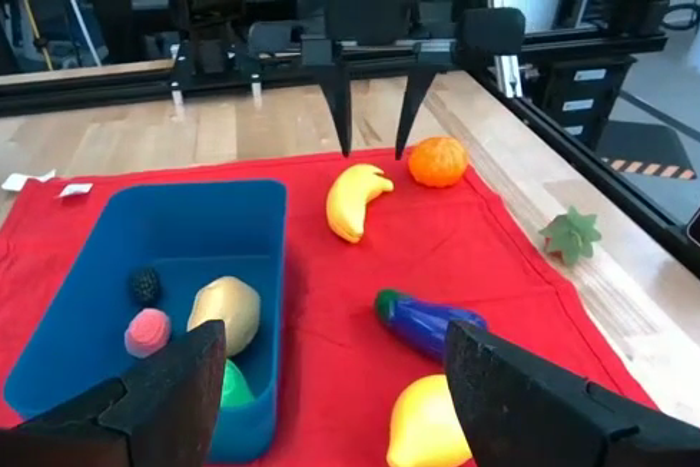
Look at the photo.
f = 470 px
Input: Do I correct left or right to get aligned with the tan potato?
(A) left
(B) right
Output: (A) left
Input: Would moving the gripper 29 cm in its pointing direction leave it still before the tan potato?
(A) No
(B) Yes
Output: (A) No
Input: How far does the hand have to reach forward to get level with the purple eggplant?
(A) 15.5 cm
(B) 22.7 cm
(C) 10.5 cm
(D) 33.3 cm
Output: (A) 15.5 cm
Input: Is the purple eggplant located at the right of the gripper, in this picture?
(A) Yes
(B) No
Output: (A) Yes
